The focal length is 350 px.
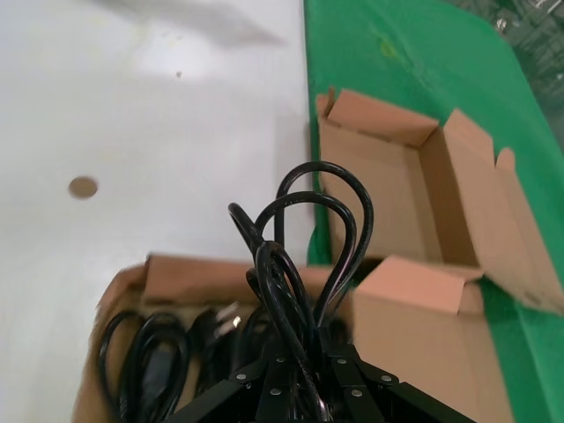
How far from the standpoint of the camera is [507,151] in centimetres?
62.5

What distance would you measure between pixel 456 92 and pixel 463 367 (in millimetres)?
536

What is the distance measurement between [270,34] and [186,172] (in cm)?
31.8

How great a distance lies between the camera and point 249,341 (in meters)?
0.308

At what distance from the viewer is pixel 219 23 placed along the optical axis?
0.543m

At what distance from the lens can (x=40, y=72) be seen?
1.291ft

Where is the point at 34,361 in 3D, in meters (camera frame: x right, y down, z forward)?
(-0.200, 0.119, 0.273)

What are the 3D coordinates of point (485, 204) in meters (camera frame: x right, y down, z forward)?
(0.306, -0.013, 0.521)

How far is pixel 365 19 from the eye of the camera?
69.3 centimetres

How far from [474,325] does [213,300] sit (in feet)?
1.087

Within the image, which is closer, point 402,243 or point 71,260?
point 71,260

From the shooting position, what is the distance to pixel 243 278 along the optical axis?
318 mm

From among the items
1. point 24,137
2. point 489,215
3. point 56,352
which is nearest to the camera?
point 56,352

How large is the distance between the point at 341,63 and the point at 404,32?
0.775 ft

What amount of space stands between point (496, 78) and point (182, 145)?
74.9cm

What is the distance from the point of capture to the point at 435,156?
1.720 ft

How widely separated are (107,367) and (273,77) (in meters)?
0.438

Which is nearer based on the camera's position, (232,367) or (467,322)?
(232,367)

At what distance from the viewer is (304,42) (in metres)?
0.598

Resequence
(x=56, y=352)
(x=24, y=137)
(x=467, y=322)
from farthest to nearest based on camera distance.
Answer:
(x=467, y=322) > (x=24, y=137) > (x=56, y=352)

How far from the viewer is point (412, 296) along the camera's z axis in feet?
1.280

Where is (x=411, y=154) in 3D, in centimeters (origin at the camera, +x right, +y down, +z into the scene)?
(20.3, -9.4, 54.9)

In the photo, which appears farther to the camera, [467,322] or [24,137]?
[467,322]
